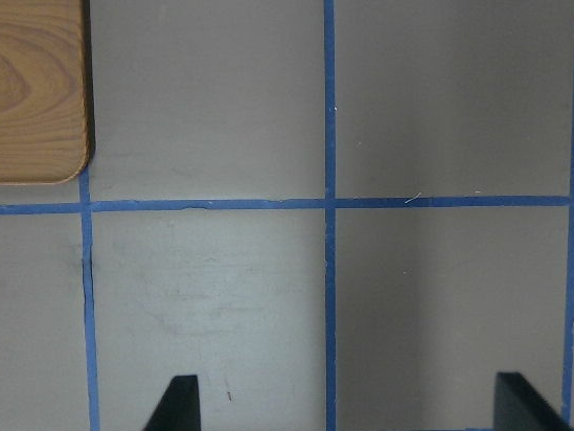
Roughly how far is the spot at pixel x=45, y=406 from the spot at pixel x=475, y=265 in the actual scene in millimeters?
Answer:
It comes to 459 mm.
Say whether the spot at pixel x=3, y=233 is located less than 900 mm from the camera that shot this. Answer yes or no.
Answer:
yes
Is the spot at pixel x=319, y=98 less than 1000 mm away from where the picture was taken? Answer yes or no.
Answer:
yes
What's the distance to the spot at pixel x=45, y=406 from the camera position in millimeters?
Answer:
It's 507 mm away.
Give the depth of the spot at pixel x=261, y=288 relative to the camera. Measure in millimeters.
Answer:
486 mm from the camera.
